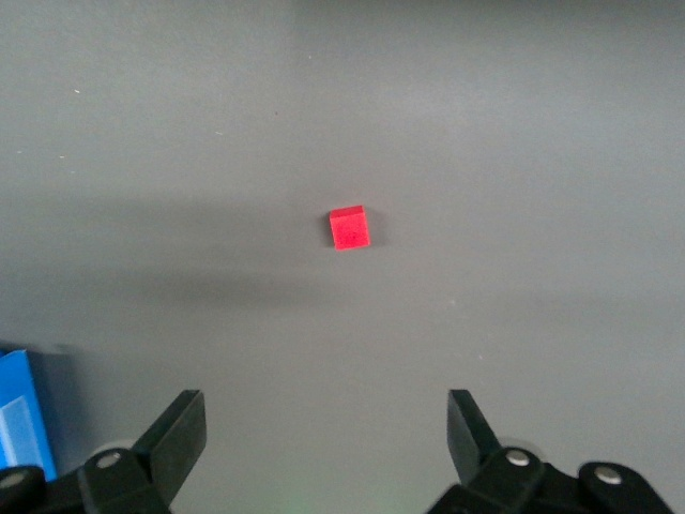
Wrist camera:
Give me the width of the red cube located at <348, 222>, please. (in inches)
1.5 in.
